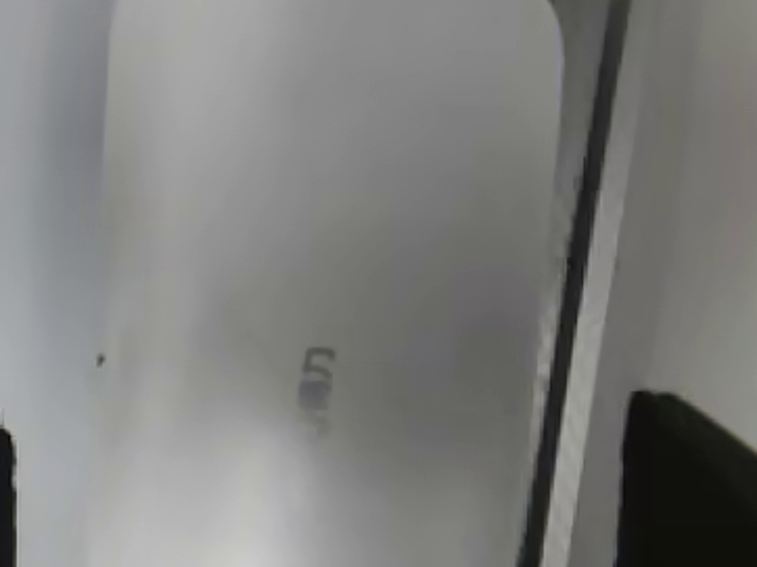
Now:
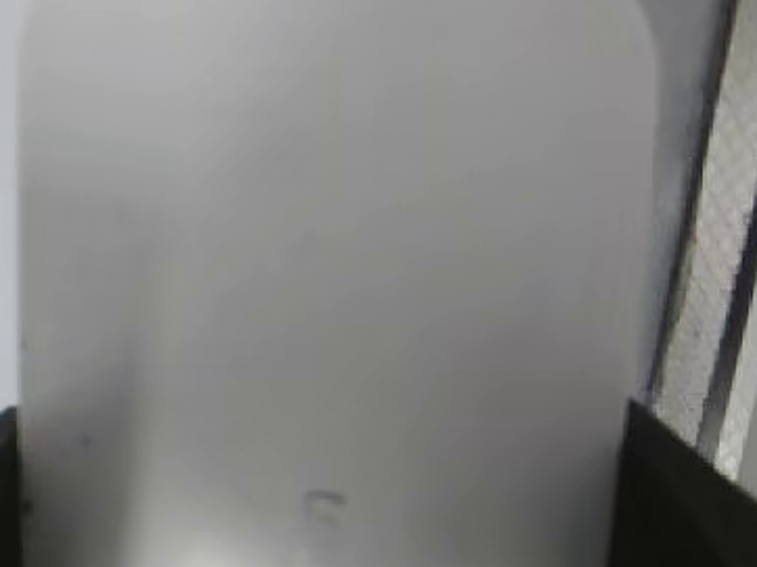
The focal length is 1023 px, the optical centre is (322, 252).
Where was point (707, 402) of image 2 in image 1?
[548, 376]
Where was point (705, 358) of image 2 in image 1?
[542, 324]
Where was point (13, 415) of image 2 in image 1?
on the gripper
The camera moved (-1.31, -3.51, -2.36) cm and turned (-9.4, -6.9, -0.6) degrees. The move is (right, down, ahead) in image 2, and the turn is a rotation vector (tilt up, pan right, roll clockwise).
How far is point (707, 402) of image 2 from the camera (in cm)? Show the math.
Same point in image 1: (548, 376)
Lens distortion: small
With the camera's turn undone = (548, 376) rotated by (9.4, 6.9, 0.6) degrees = (679, 212)
Shift in y = 212 − 402 = -190 px
Pixels from centre = 212 − 252 = -40 px
Depth = (focal length × move down − pixels from centre × move ahead) ÷ shift = (1023 × (-3.51) − (-40) × (-2.36)) ÷ (-190) = (-3590.73 − 94.4) ÷ (-190) = -3685.13 ÷ (-190) = 19.4 cm
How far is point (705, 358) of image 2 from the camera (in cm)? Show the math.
Same point in image 1: (542, 324)
Lens distortion: small
With the camera's turn undone = (542, 324) rotated by (9.4, 6.9, 0.6) degrees = (676, 158)
Shift in y = 158 − 358 = -200 px
Pixels from centre = 158 − 252 = -94 px
Depth = (focal length × move down − pixels from centre × move ahead) ÷ shift = (1023 × (-3.51) − (-94) × (-2.36)) ÷ (-200) = (-3590.73 − 221.84) ÷ (-200) = -3812.57 ÷ (-200) = 19.1 cm
